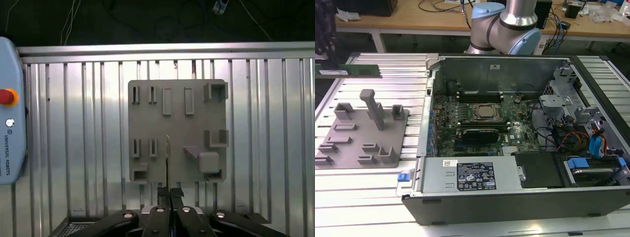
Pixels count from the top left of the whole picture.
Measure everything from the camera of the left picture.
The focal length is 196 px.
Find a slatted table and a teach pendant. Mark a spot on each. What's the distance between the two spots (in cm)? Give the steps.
Slatted table: pixel (275, 123), depth ≈ 42.4 cm
Teach pendant: pixel (10, 114), depth ≈ 38.6 cm
Difference in the image plane ≈ 55.3 cm
Depth difference = 42.4 - 38.6 = 3.8 cm
Distance = √(difference in the image plane² + depth difference²) = √(55.3² + 3.8²) = 55.4 cm
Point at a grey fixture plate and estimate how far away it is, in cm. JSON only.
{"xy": [147, 118], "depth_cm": 41.4}
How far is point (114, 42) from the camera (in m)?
1.24
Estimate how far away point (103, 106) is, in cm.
42.2
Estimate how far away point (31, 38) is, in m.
1.25
